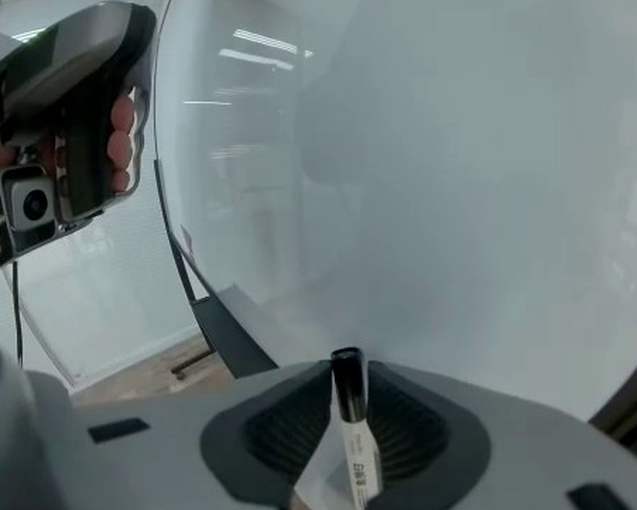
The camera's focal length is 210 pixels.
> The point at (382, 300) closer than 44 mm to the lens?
No.
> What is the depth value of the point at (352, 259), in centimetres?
11.3 cm.
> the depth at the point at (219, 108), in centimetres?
18.4 cm.
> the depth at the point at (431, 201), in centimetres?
7.2 cm.
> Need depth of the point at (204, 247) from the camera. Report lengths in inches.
14.1 in.
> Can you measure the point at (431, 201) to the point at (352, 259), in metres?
0.053 m.
